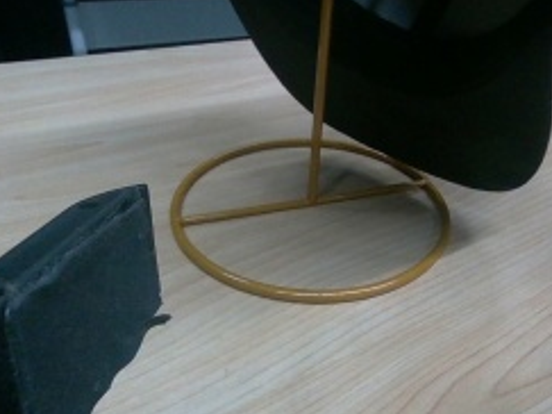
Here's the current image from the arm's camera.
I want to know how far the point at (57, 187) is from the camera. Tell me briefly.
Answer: Approximately 311 mm.
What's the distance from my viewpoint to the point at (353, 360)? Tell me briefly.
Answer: I'd say 200 mm.
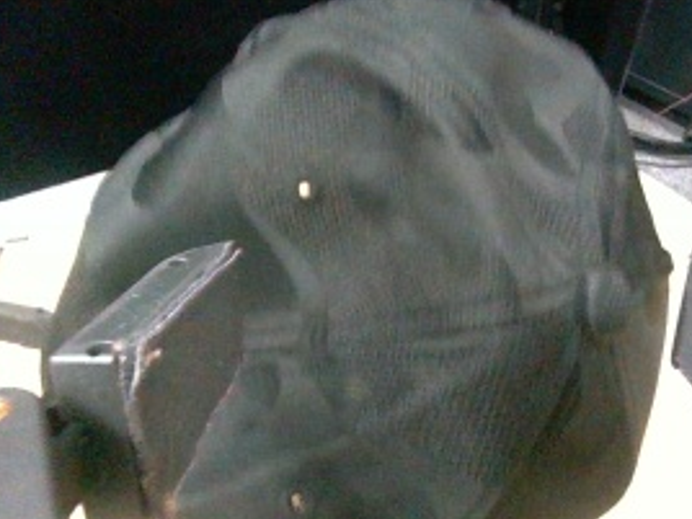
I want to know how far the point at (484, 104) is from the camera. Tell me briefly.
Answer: Approximately 120 mm.
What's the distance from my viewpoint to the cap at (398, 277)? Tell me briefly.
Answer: I'd say 120 mm.
